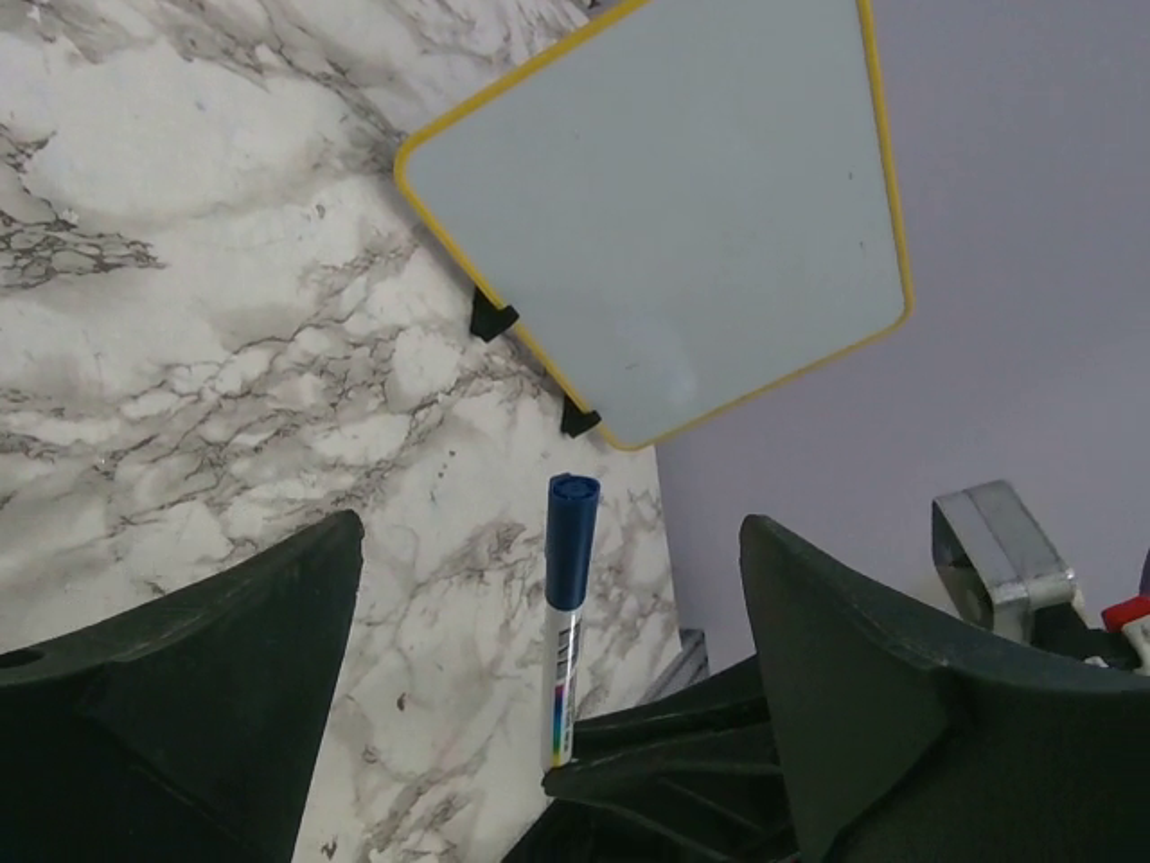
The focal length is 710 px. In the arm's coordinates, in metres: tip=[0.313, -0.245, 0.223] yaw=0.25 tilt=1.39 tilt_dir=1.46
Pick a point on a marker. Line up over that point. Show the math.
Marker: at (572, 495)
Where the gripper would land: (22, 577)
Offset right in the image ~ 0.008 m
Offset up in the image ~ 0.009 m
Image right, in the arm's axes = (cos(yaw), sin(yaw)) = (cos(0.25), sin(0.25)) = (0.969, 0.247)
Image up, in the arm's axes = (-sin(yaw), cos(yaw)) = (-0.247, 0.969)
Move = offset right * image right + offset up * image up = 0.008 * (0.969, 0.247) + 0.009 * (-0.247, 0.969) = (0.006, 0.011) m
Target = tip + move = (0.313, -0.245) + (0.006, 0.011) = (0.319, -0.234) m
Distance to move = sqrt(0.006**2 + 0.011**2) = 0.013 m
Lined up before moving (within 0.02 m)? 0.013 < 0.02, so yes
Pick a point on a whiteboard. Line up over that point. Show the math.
Whiteboard: at (672, 189)
Where the gripper would land: (22, 577)
Offset right in the image ~ 0.240 m
Offset up in the image ~ 0.260 m
Image right, in the arm's axes = (cos(yaw), sin(yaw)) = (cos(0.25), sin(0.25)) = (0.969, 0.247)
Image up, in the arm's axes = (-sin(yaw), cos(yaw)) = (-0.247, 0.969)
Move = offset right * image right + offset up * image up = 0.240 * (0.969, 0.247) + 0.260 * (-0.247, 0.969) = (0.168, 0.311) m
Target = tip + move = (0.313, -0.245) + (0.168, 0.311) = (0.481, 0.066) m
Distance to move = sqrt(0.168**2 + 0.311**2) = 0.353 m
Lined up before moving (within 0.02 m)? 0.353 >= 0.02, so no
